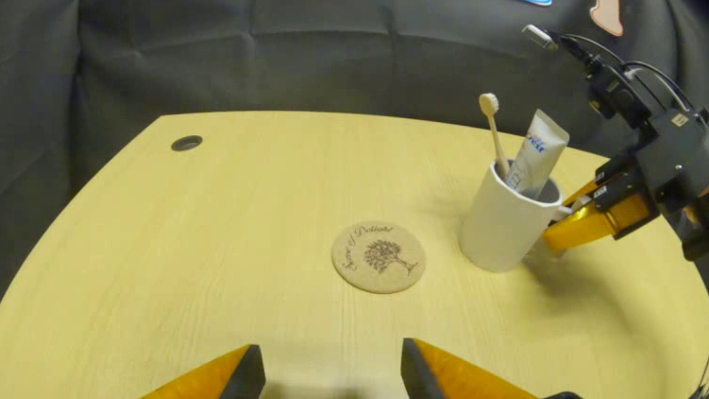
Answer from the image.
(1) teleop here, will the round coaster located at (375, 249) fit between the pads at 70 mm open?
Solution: No.
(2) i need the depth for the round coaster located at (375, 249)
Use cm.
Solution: Approx. 30.8 cm.
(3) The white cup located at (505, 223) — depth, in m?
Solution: Approx. 0.244 m.
